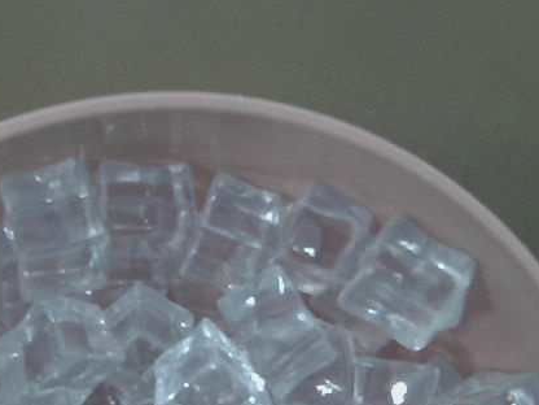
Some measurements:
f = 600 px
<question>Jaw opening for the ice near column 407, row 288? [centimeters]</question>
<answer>2.8 cm</answer>
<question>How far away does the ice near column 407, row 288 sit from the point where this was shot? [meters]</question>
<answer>0.154 m</answer>
